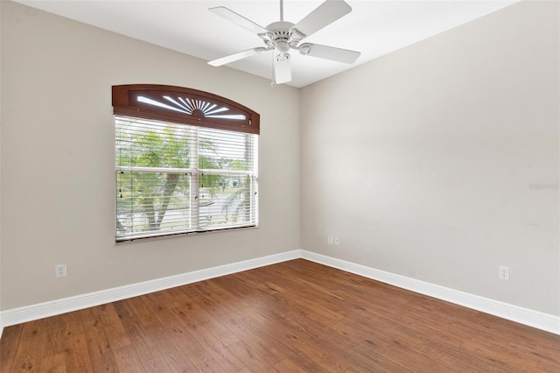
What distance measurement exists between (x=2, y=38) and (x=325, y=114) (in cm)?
355

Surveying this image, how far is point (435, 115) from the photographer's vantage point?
2.93 metres

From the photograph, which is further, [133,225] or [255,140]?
[255,140]

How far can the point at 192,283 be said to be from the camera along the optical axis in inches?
131

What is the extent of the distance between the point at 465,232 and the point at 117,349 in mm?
3210

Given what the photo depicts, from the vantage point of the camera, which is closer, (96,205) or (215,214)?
(96,205)

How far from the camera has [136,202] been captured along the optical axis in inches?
118

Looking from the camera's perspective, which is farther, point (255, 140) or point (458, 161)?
point (255, 140)

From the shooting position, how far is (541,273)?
7.56 feet

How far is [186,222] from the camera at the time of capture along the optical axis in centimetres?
337

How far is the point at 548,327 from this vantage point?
2.24 meters

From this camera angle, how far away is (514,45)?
7.92 ft

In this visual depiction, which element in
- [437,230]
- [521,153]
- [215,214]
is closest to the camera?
[521,153]

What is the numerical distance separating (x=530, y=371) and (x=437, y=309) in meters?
0.87

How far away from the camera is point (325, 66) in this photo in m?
3.62

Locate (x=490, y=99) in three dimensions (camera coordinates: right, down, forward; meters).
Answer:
(1.98, -0.82, 2.56)

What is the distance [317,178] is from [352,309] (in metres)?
2.11

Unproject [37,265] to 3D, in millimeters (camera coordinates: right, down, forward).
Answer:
(-2196, 716, 2463)

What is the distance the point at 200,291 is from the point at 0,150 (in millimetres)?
2233

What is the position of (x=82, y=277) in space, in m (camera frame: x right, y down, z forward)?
(-1.93, 0.89, 2.66)

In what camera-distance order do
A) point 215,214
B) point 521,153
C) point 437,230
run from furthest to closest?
point 215,214 → point 437,230 → point 521,153

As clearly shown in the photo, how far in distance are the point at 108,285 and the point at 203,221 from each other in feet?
3.92

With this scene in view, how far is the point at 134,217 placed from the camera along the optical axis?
9.78 feet
